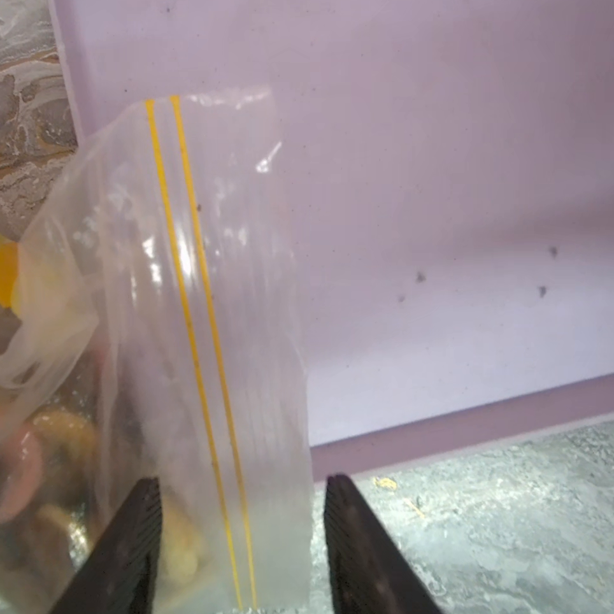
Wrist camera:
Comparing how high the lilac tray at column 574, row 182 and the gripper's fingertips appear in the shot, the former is higher.
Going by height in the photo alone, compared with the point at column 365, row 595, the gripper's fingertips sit higher.
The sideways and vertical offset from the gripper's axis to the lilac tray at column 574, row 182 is 13 centimeters right and 4 centimeters up.
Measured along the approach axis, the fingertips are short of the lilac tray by 10 centimeters.
